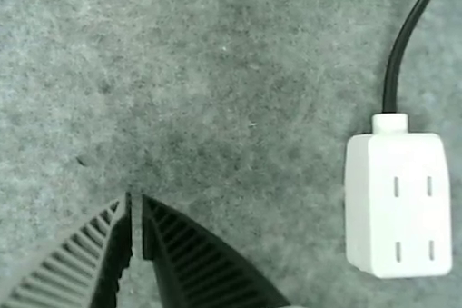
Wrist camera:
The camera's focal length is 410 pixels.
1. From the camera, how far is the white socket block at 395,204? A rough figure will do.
Approximately 14 centimeters.
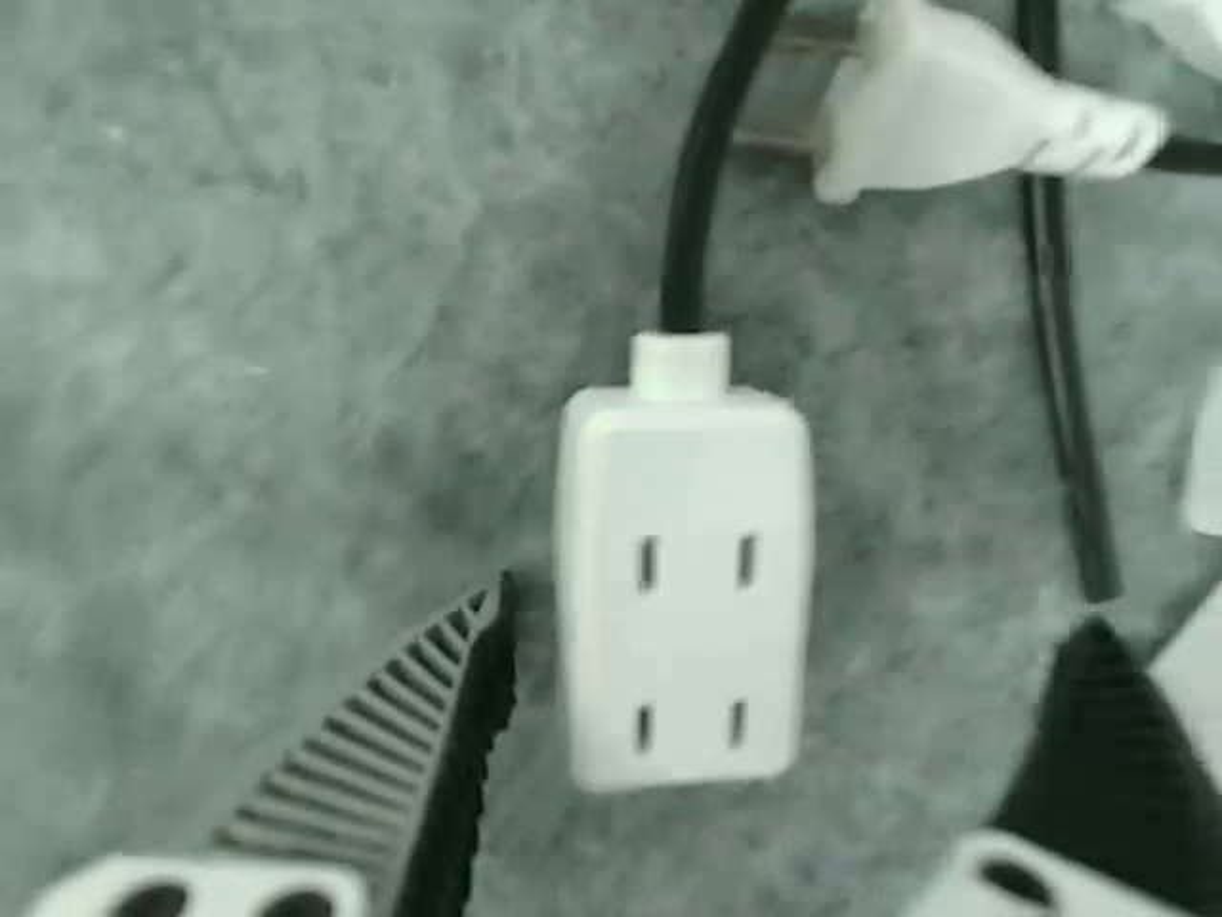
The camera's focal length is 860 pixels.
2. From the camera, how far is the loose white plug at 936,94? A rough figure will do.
Approximately 11 centimeters.
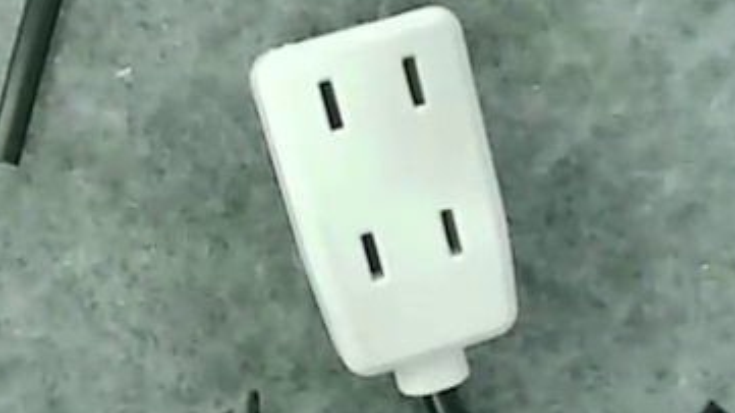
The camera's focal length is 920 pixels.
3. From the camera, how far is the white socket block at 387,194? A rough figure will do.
Approximately 13 centimeters.
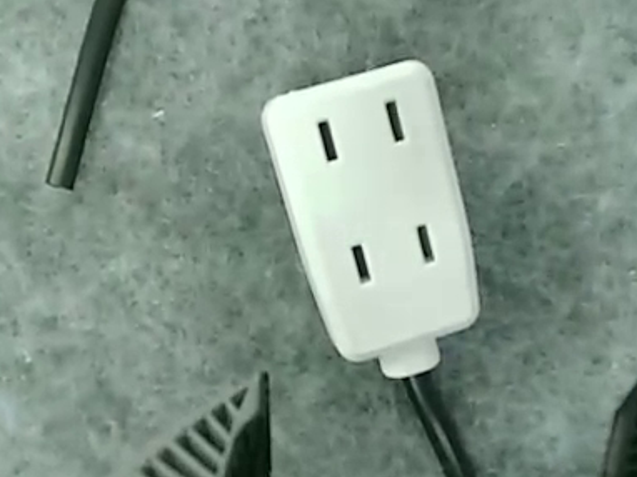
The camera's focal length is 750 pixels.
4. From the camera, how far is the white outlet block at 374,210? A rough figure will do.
Approximately 13 centimeters.
